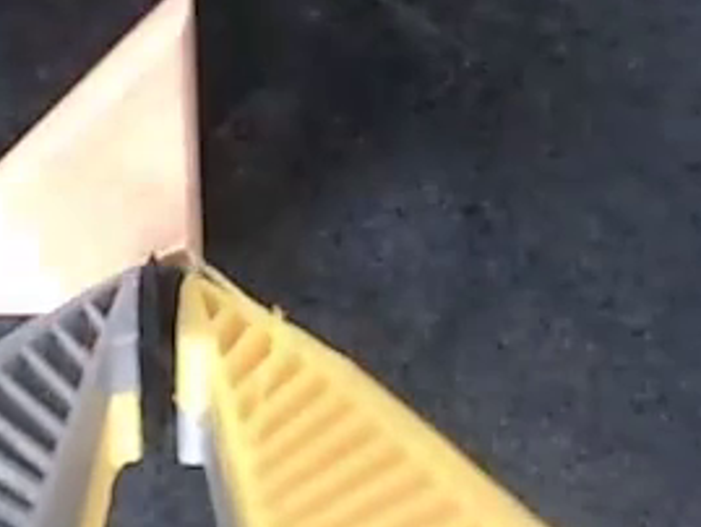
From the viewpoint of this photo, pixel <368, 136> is 11 centimetres away.
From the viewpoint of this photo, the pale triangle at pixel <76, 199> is 11 centimetres away.
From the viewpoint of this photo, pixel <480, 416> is 13 centimetres away.
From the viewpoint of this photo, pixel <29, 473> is 10 centimetres away.
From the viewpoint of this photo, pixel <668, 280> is 12 centimetres away.
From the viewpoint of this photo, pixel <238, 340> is 11 centimetres away.
